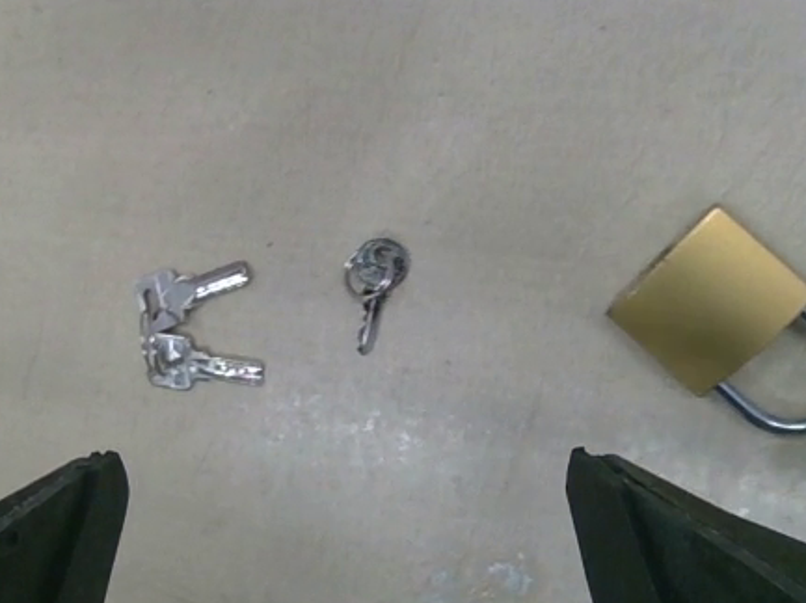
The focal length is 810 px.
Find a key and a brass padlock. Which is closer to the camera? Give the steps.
Key: at (183, 367), depth ≈ 25.8 cm
Brass padlock: at (719, 296), depth ≈ 18.8 cm
Compare the depths: 18.8 < 25.8
Answer: brass padlock
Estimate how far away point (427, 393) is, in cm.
23.3
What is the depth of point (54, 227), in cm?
26.8
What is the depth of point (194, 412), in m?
0.262
